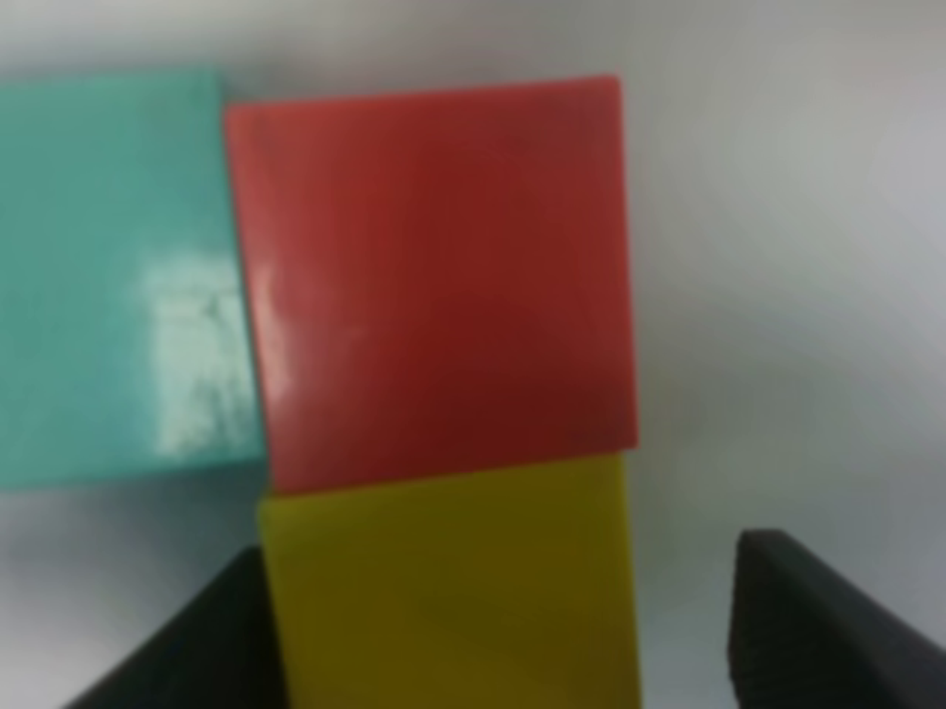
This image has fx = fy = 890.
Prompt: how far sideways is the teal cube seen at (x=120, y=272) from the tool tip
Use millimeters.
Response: left: 43

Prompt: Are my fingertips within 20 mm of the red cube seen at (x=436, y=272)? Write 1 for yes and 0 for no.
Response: 0

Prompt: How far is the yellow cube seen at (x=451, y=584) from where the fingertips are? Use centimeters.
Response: 2.2

